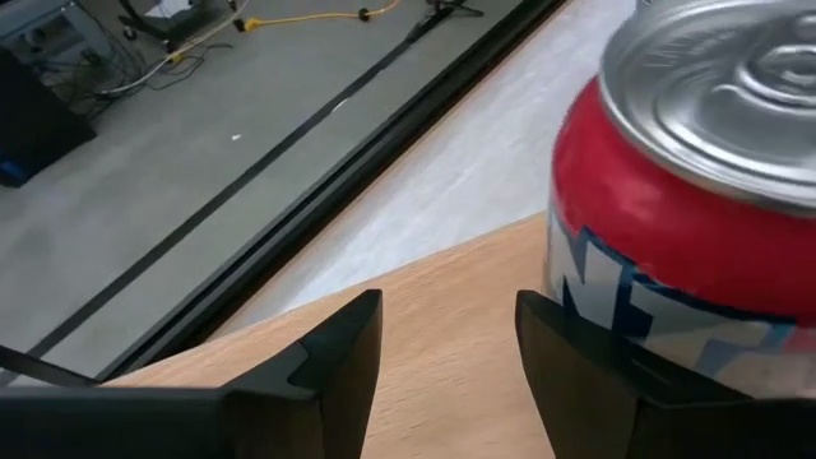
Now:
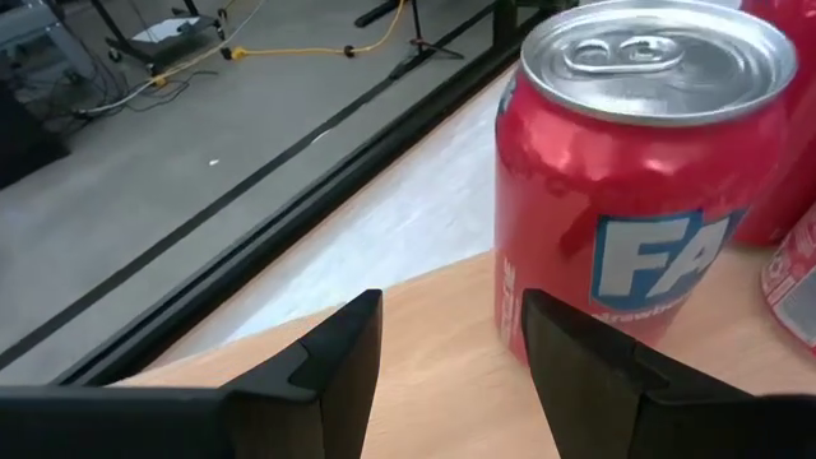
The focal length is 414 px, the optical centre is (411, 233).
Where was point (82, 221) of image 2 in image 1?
[114, 201]
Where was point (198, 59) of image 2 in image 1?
[211, 32]
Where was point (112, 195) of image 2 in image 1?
[140, 175]
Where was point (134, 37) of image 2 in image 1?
[147, 13]
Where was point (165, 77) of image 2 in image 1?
[180, 53]
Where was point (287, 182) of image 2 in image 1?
[309, 154]
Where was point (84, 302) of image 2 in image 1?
[124, 279]
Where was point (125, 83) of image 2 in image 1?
[142, 61]
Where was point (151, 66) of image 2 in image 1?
[166, 43]
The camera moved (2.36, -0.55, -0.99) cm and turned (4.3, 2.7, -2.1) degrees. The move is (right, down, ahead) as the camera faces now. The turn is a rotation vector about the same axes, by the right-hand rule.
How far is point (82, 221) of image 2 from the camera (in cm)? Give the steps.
Same point in image 1: (114, 201)
Lens distortion: small
With the camera's turn undone = (114, 201) rotated by (-4.3, -2.7, 2.1) degrees = (86, 220)
Disparity in x = 86 - 82 = 4 px, too small to triangulate
Estimated depth ≈ 179.4 cm
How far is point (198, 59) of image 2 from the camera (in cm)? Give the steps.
Same point in image 1: (211, 32)
Lens distortion: small
With the camera's turn undone = (211, 32) rotated by (-4.3, -2.7, 2.1) degrees = (201, 58)
Disparity in x = 201 - 198 = 3 px, too small to triangulate
Estimated depth ≈ 265.4 cm
